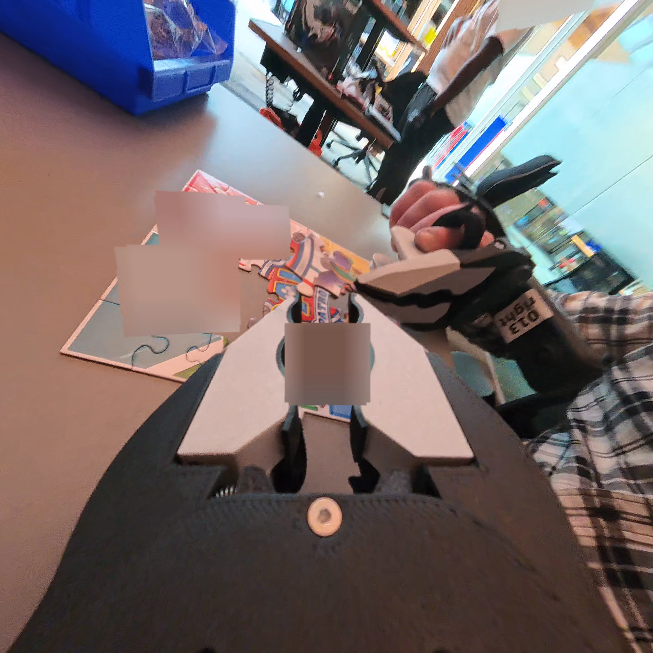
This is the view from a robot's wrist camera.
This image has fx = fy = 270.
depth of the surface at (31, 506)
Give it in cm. Roughly 10.9 cm
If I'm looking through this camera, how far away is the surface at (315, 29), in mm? Roughly 1226 mm
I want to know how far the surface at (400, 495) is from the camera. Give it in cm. Roughly 5.2 cm
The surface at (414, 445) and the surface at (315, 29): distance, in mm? Roughly 1787 mm
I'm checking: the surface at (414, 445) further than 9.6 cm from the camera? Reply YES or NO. NO
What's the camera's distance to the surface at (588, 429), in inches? Roughly 11.6 in
